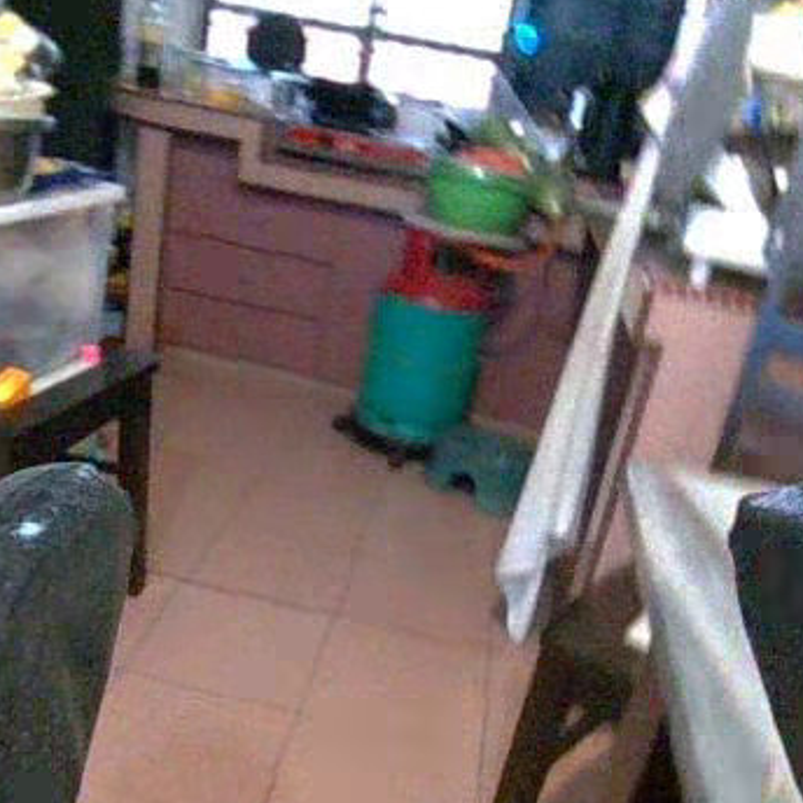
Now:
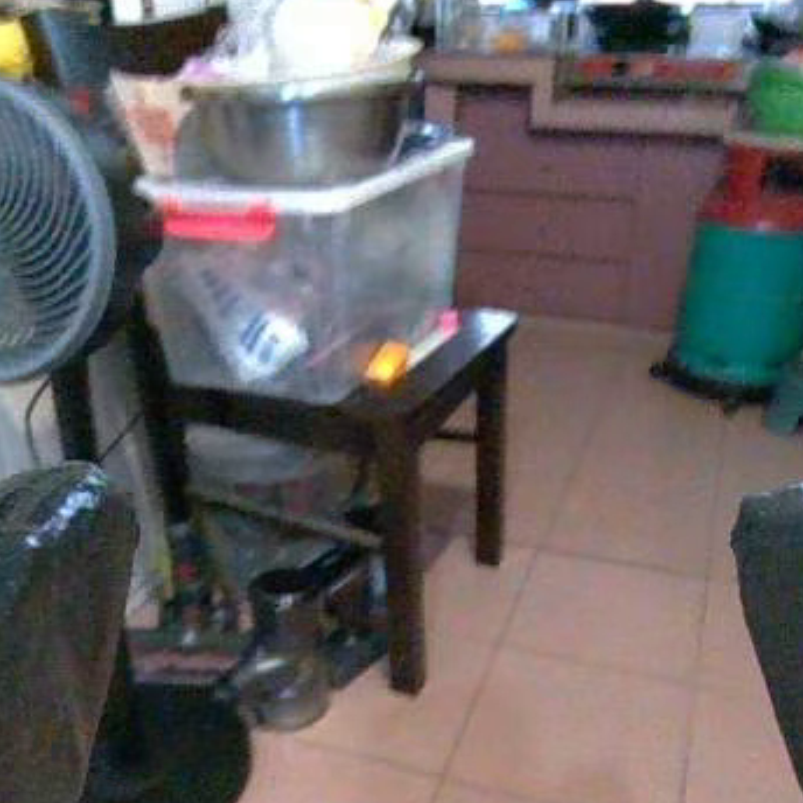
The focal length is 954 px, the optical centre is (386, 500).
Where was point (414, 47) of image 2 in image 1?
[51, 91]
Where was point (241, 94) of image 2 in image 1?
out of view
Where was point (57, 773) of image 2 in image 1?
on the gripper
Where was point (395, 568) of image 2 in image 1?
hidden
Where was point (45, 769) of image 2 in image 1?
on the gripper
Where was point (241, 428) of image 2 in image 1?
out of view
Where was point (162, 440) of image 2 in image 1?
out of view
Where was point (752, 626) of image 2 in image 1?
on the gripper
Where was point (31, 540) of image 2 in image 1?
on the gripper
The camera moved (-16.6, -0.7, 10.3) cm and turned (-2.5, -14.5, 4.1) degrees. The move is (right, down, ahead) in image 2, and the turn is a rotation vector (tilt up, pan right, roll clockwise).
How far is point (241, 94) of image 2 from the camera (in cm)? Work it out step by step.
Same point in image 1: out of view, so can't triangulate
Estimated depth: about 94.8 cm
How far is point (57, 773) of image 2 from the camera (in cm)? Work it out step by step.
Same point in image 1: it moves with the camera, so can't triangulate
Estimated depth: about 7.8 cm
